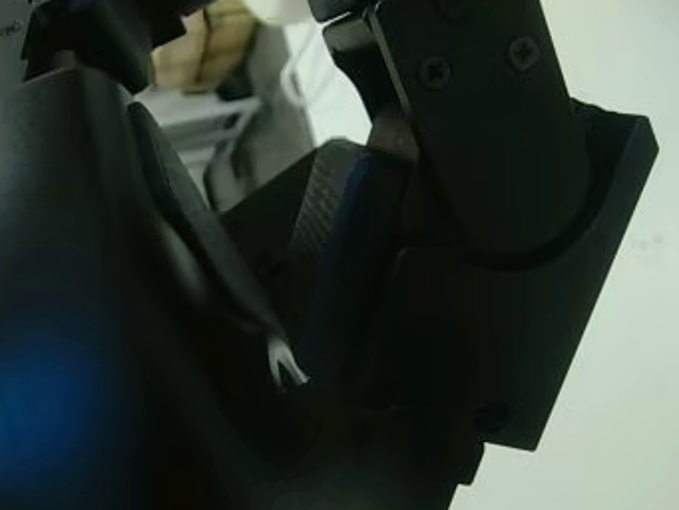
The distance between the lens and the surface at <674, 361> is 32.1 centimetres.
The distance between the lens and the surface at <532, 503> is 51.0 centimetres.
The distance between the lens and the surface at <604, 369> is 37.5 centimetres.
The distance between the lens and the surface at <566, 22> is 31.5 centimetres.
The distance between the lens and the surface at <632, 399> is 36.1 centimetres.
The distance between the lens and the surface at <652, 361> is 33.5 centimetres.
